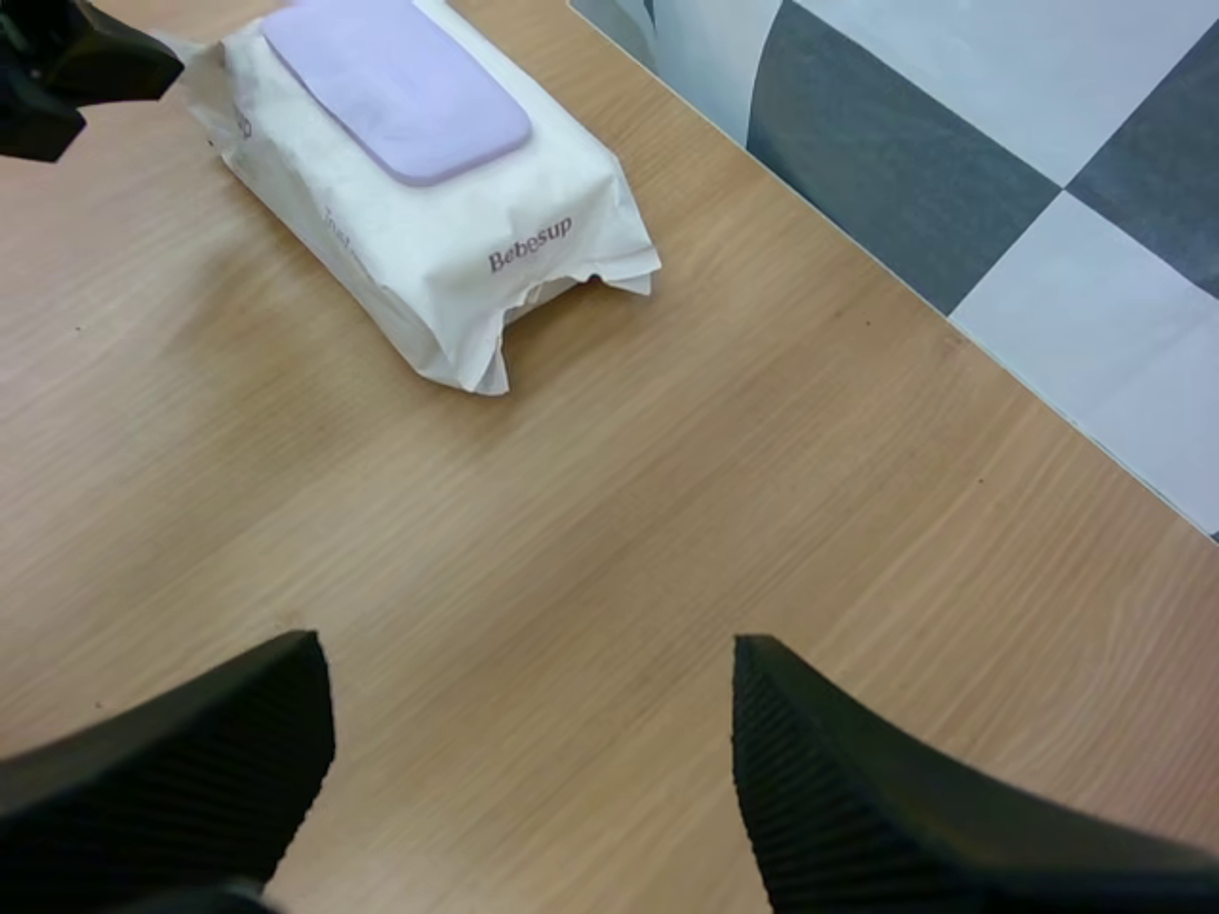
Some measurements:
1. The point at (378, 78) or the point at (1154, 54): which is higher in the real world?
The point at (1154, 54) is higher.
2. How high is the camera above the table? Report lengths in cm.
The camera is at 29.2 centimeters.
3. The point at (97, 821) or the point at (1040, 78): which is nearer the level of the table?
It's the point at (1040, 78).
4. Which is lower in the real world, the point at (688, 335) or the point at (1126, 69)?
The point at (688, 335) is lower.
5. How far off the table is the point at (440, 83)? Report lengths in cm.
It's 7.7 centimeters up.
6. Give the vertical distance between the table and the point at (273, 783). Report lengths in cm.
It's 18.2 centimeters up.
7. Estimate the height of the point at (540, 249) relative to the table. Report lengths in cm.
Its height is 5.0 centimeters.
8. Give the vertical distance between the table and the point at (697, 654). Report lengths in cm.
It's 0.0 centimeters up.
